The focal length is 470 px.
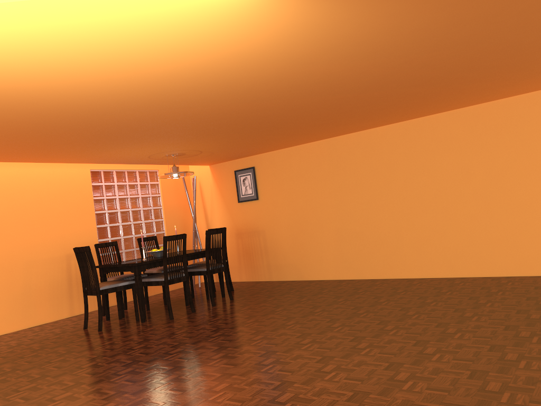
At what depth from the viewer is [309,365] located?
2.66m

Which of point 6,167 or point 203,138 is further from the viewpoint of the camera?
point 6,167

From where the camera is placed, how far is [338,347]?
2.93 meters

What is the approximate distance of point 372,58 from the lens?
9.03ft

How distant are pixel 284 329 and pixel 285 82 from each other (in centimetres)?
183

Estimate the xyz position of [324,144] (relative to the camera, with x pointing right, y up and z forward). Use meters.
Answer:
(0.66, 0.72, 5.71)

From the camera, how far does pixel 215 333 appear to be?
372cm

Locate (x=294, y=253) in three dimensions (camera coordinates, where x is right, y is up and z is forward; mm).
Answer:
(304, -653, 6066)

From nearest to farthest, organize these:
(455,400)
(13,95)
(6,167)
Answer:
1. (455,400)
2. (13,95)
3. (6,167)

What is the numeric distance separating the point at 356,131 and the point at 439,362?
133 inches

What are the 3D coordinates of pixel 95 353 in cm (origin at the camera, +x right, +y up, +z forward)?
(-133, -114, 355)

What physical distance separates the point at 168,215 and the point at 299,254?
2.01 m

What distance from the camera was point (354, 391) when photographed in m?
2.21

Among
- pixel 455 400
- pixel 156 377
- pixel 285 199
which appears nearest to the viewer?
pixel 455 400

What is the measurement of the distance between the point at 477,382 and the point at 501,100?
3255 millimetres

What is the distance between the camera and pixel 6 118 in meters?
3.06

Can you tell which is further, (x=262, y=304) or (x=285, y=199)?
(x=285, y=199)

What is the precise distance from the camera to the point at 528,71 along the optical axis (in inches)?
139

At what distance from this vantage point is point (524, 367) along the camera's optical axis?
7.35 feet

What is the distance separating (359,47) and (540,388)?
1.84 metres

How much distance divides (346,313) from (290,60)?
2.16m

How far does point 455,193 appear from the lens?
15.8 feet

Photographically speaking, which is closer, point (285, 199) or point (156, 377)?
point (156, 377)
